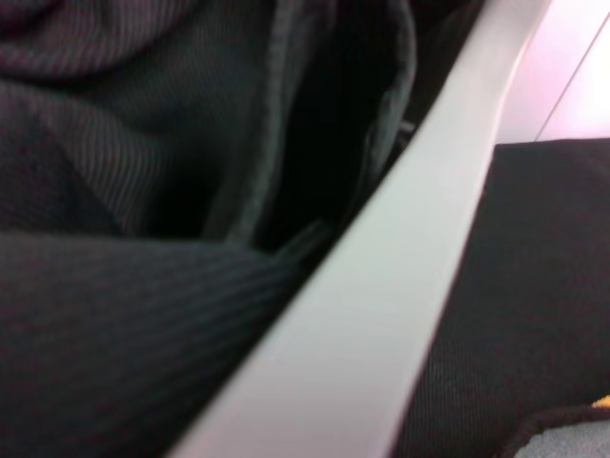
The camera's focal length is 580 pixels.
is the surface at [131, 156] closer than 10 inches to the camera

Yes

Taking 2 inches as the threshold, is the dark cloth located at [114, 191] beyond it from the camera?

Yes

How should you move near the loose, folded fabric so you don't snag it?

I should move slowly and keep my gripper clear of the folds and edges so the fabric doesn't catch.

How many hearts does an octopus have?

An octopus has three hearts.

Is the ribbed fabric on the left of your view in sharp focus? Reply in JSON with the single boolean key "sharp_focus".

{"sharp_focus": false}

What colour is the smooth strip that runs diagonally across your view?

The strip is white to light grey.

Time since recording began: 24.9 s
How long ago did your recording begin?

The recording began 24.9 seconds ago.

